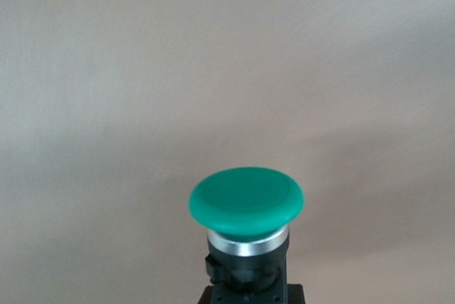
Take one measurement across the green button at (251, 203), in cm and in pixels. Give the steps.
Real size ≈ 4.1 cm
Edges: (189, 203), (303, 203)
Size in pixels = 303 - 189 = 114 px
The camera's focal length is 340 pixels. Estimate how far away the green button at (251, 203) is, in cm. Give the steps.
Distance = focal length * real size / size in pixels = 340 * 4.1 / 114 = 12.2 cm
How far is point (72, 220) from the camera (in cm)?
20.9
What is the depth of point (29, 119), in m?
0.190
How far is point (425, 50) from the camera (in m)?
0.183
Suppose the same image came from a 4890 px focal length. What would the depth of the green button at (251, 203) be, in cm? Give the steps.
Distance = focal length * real size / size in pixels = 4890 * 4.1 / 114 = 175.9 cm
